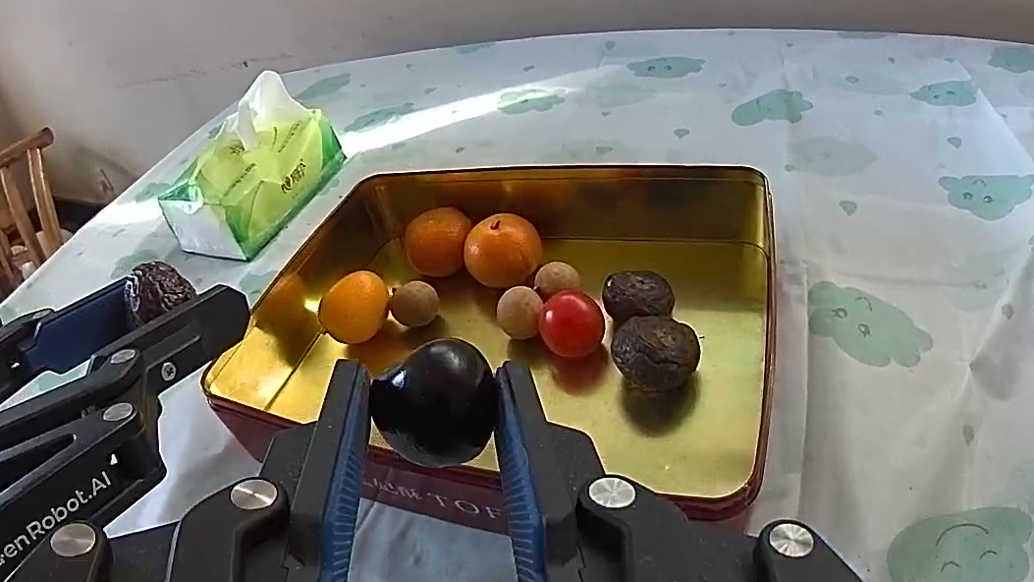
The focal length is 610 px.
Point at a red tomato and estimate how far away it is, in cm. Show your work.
Pixel: (572, 320)
Edges: (571, 290), (571, 357)
Size in the image = 357 − 290 = 67 px
True size ≈ 3.0 cm
Distance = focal length × true size ÷ size in the image = 610 × 3.0 ÷ 67 = 27.3 cm
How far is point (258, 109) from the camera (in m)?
0.432
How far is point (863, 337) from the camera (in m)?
0.215
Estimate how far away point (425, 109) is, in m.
0.557
